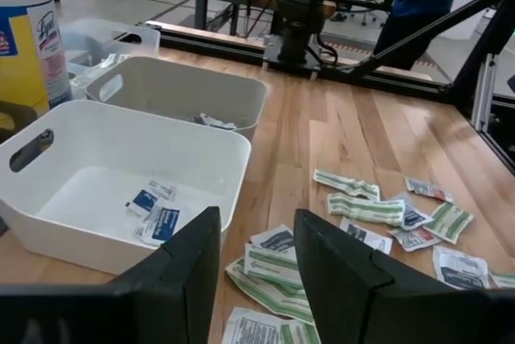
[INFO] the small packet at pixel (158,190) fingertip range: 0.23 m.
